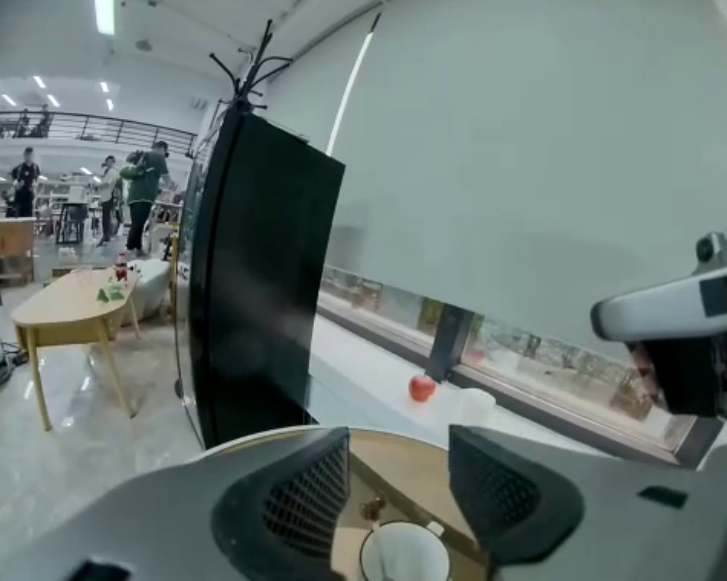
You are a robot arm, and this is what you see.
- How much extra depth does the spot at pixel (455, 370) have over the spot at pixel (591, 162)? Say it as you would aloud.
- thirty-five centimetres
- What's the camera's distance to the spot at pixel (579, 439)? Say it as you would aloud.
- forty-two centimetres
- The spot at pixel (579, 439) to the spot at pixel (455, 370), how far? Say it as you would aloud.
- forty-eight centimetres
- depth from camera for the spot at pixel (521, 428)
Say it as you would aloud.
- fifty-one centimetres
- Please report the distance between the lens and the spot at pixel (204, 185). Say it as you would aloud.
- fifty centimetres
- How far off is the spot at pixel (257, 275) from whoever took this picture? Say it as you would aloud.
- sixty-five centimetres
- In this picture, how far from the camera is the spot at pixel (469, 265)? Say it as you would aloud.
- sixty-six centimetres
- So how far is the spot at pixel (204, 185) from the spot at pixel (591, 162)? Say it as you would aloud.
- ninety-nine centimetres
